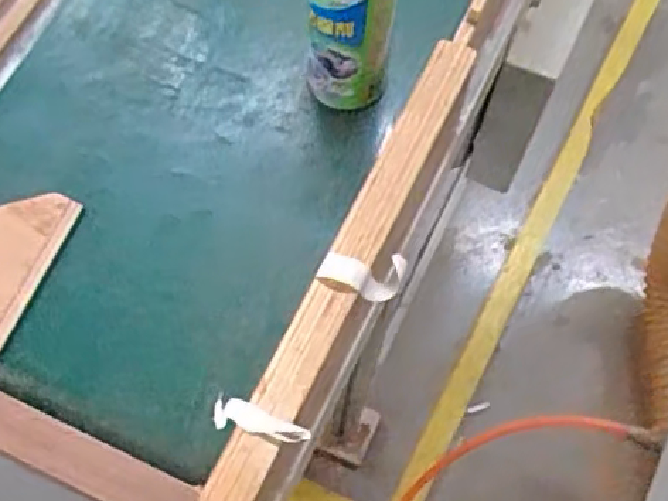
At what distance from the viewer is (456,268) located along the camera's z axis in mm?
1546

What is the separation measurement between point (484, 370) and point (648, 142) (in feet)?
1.889

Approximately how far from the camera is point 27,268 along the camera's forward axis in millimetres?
582

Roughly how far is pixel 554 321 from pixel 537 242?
17.2 centimetres

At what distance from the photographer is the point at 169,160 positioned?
63.6 centimetres

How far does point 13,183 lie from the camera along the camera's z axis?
2.003 feet

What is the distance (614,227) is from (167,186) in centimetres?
115.9

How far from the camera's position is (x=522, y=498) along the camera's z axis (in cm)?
129.6

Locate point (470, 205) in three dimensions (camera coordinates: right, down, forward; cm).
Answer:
(26.0, -8.3, 154.3)

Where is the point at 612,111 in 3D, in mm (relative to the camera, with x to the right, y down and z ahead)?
(581, -288, 1711)

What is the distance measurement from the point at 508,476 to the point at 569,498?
0.341 feet

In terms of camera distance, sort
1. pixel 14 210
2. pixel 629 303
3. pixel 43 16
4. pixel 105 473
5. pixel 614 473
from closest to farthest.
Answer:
pixel 105 473
pixel 14 210
pixel 43 16
pixel 614 473
pixel 629 303

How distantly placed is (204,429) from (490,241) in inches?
42.34

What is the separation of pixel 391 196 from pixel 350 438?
87.3cm

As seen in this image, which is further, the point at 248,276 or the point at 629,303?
the point at 629,303

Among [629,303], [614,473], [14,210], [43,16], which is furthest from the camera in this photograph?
[629,303]

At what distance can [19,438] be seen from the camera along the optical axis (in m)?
0.528

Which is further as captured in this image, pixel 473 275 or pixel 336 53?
pixel 473 275

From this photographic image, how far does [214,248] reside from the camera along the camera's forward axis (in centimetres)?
60.9

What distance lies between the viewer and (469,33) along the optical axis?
1.851 feet

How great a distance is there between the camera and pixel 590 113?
173.7 centimetres

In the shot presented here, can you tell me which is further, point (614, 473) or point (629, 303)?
point (629, 303)

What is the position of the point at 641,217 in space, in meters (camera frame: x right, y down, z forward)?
(0.591, -0.062, 1.556)
